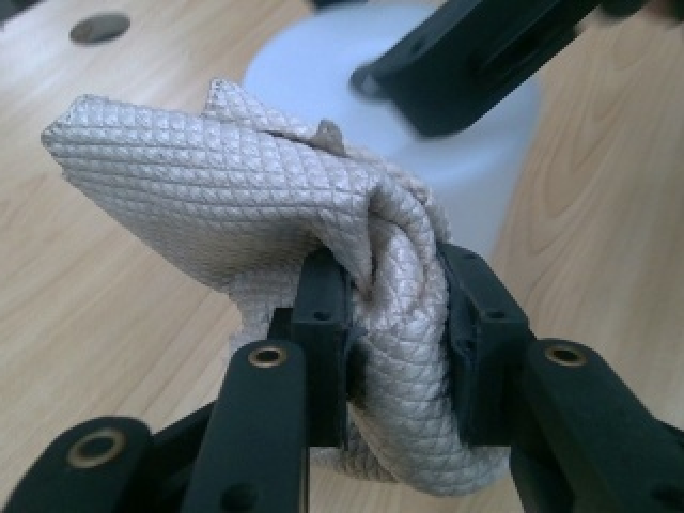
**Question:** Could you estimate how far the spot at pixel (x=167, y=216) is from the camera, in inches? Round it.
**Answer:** 4 inches

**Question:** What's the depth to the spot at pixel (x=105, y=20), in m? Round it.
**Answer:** 0.39 meters

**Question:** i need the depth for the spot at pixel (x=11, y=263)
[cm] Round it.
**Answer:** 25 centimeters

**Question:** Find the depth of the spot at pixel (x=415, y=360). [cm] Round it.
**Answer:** 7 centimeters

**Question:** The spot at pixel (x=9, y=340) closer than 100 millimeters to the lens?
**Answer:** no

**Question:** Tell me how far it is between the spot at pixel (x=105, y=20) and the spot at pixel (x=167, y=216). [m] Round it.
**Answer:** 0.39 meters

